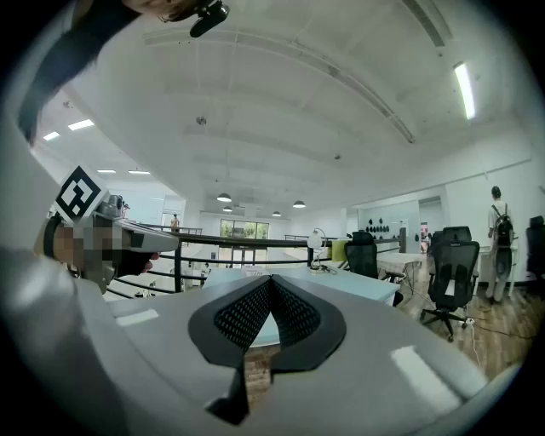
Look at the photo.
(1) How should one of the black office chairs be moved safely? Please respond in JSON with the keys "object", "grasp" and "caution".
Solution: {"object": "black office chair", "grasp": "hold the backrest firmly and roll the chair slowly", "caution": "keep the wheels clear of cables on the floor"}
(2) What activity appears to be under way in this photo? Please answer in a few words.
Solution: Handling or demonstrating a hand-held gripper
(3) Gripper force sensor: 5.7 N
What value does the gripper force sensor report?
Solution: The gripper force sensor reports 5.7 N.
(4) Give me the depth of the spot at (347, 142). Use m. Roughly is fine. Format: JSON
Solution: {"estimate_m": 3.0}
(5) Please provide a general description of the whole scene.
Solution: The photo shows a bright indoor workspace with white walls and a high white ceiling fitted with lights. Black office chairs and light-coloured tables stand on the right, and a dark railing runs across the middle. A gripper with dark, perforated fingers occupies the foreground.
